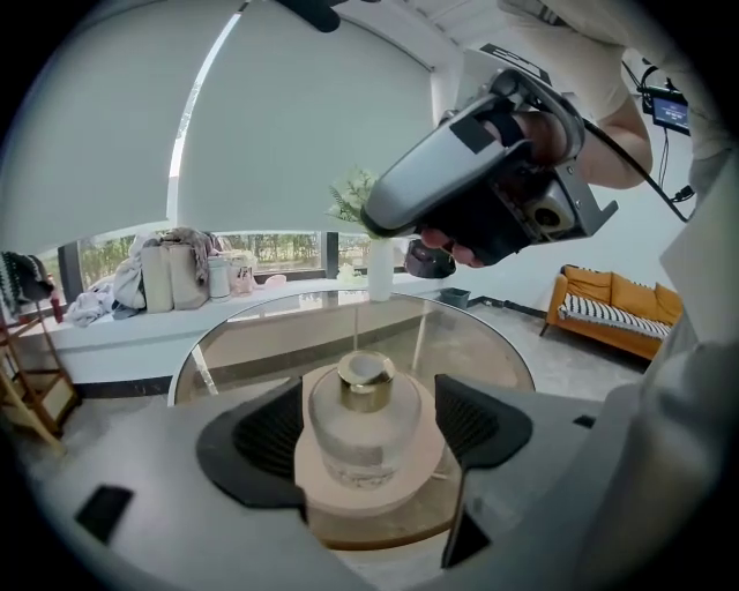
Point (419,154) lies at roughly 3.5 inches from the camera.
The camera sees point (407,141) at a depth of 42.7 inches.
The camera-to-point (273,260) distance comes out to 40.4 inches.
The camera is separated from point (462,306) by 50.3 inches.
